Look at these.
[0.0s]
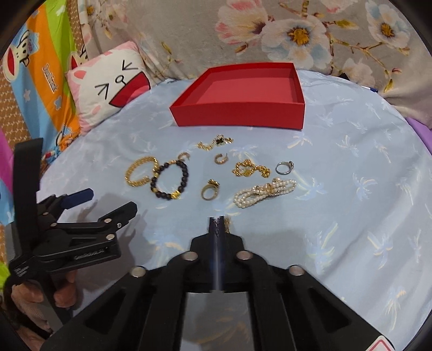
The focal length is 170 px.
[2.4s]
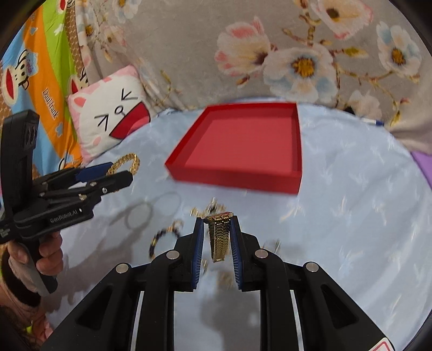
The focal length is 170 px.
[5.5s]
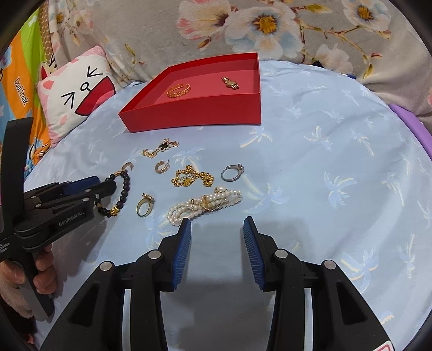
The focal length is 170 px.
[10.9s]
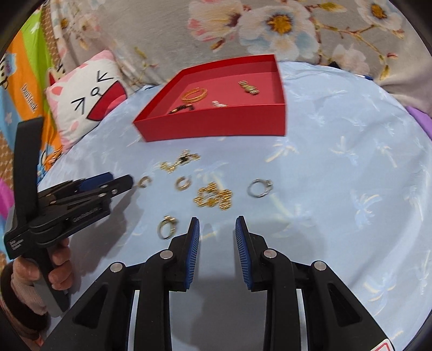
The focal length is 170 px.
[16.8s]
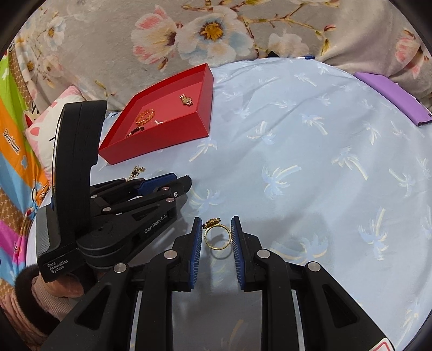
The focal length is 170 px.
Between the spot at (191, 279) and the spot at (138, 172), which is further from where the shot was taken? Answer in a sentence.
Of the spot at (138, 172) and the spot at (191, 279), the one farther from the camera is the spot at (138, 172).
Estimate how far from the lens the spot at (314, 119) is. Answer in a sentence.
Relative to the camera, the spot at (314, 119) sits at a depth of 21.4 centimetres.
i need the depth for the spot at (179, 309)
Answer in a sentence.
From the viewpoint of this photo, the spot at (179, 309) is 11.5 centimetres away.
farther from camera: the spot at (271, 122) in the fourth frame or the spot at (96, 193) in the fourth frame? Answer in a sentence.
Comparing the spot at (271, 122) in the fourth frame with the spot at (96, 193) in the fourth frame, the object at greater depth is the spot at (271, 122) in the fourth frame.
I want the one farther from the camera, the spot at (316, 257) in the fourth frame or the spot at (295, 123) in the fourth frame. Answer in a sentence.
Between the spot at (295, 123) in the fourth frame and the spot at (316, 257) in the fourth frame, the one that lies farther from the camera is the spot at (295, 123) in the fourth frame.
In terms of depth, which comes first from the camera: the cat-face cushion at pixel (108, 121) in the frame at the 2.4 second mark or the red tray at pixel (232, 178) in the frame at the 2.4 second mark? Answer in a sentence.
Comparing the cat-face cushion at pixel (108, 121) in the frame at the 2.4 second mark with the red tray at pixel (232, 178) in the frame at the 2.4 second mark, the nearer to the camera is the red tray.
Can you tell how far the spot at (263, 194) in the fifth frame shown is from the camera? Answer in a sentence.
The range from the camera to the spot at (263, 194) in the fifth frame shown is 16.7 centimetres.
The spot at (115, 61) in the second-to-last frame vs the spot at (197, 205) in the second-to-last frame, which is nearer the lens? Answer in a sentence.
Between the spot at (115, 61) in the second-to-last frame and the spot at (197, 205) in the second-to-last frame, the one that comes first in depth is the spot at (197, 205) in the second-to-last frame.
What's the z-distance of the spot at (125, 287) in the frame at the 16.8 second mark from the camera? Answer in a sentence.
The z-distance from the camera to the spot at (125, 287) in the frame at the 16.8 second mark is 5.3 centimetres.
